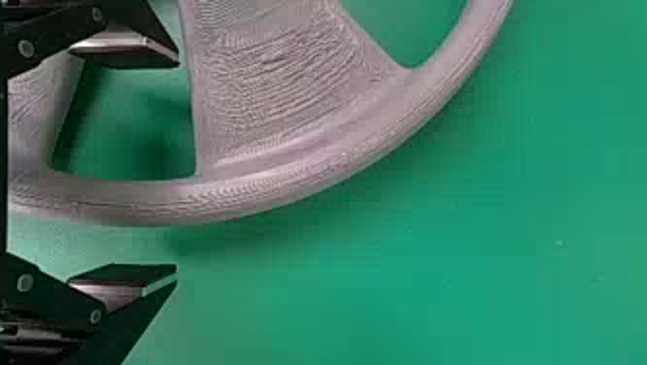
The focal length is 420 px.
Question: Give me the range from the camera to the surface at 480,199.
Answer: It's roughly 0.221 m from the lens.

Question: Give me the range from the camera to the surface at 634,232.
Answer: It's roughly 0.223 m from the lens.

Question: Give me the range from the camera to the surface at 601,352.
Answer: It's roughly 0.221 m from the lens.

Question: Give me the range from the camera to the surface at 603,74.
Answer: It's roughly 0.222 m from the lens.

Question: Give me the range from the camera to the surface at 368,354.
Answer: It's roughly 0.216 m from the lens.

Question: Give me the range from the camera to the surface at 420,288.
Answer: It's roughly 0.220 m from the lens.

